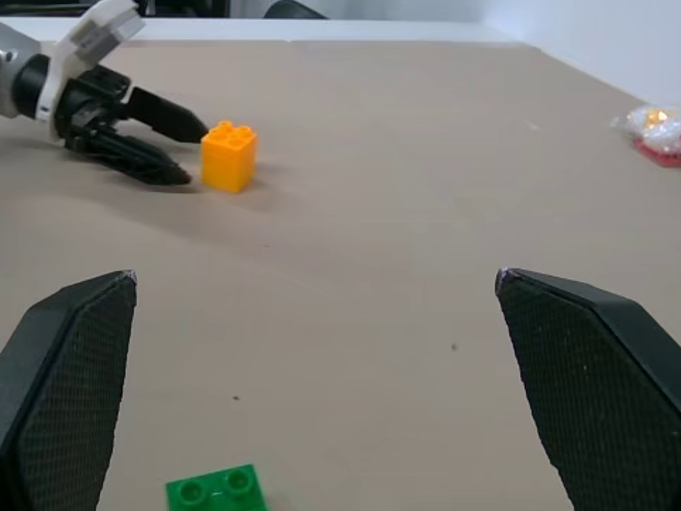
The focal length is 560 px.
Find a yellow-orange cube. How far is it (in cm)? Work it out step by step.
Position in the image: (229, 144)
Endpoints: (225, 190), (231, 122)
Apparent size = √((231 - 225)² + (190 - 122)²) = 68 px
Actual size ≈ 4.9 cm
Distance = focal length × actual size / apparent size = 560 × 4.9 / 68 = 40.4 cm
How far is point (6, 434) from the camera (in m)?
0.059
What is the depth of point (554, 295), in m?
0.083
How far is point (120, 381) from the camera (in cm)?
9.3
